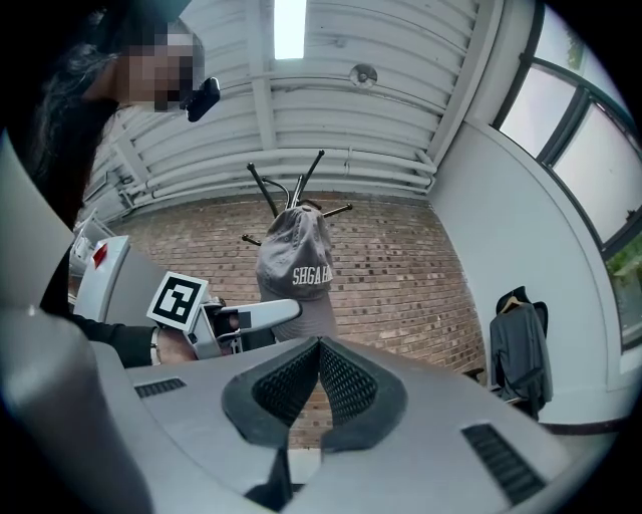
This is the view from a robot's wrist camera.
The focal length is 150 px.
Of the cap located at (295, 263) and point (251, 194), the one sitting further away is point (251, 194).
Of the two, point (303, 146) and point (223, 165), the farther is point (303, 146).
Looking at point (260, 220) and point (357, 287), the camera sits closer to point (357, 287).
Point (244, 130) has a depth from the camera of 119 cm.
From the lens, point (367, 258) is about 120 cm away.
